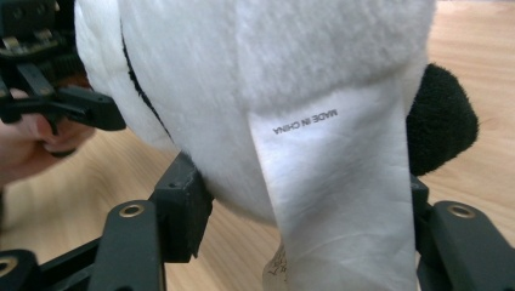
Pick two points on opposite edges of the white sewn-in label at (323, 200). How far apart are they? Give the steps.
Physical span ≈ 3.2 cm
Opposite edges: (275, 211), (408, 182)
Span in pixels = sqrt((408 - 275)^2 + (211 - 182)^2) = 136 px
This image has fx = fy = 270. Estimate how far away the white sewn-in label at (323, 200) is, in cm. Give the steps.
Distance from the camera = focal length * physical span / span in pixels = 270 * 3.2 / 136 = 6.4 cm
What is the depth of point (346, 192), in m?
0.06
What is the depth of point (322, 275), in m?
0.07
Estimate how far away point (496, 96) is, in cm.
22.2
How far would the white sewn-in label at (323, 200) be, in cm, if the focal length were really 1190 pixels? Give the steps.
Distance from the camera = focal length * physical span / span in pixels = 1190 * 3.2 / 136 = 28.0 cm
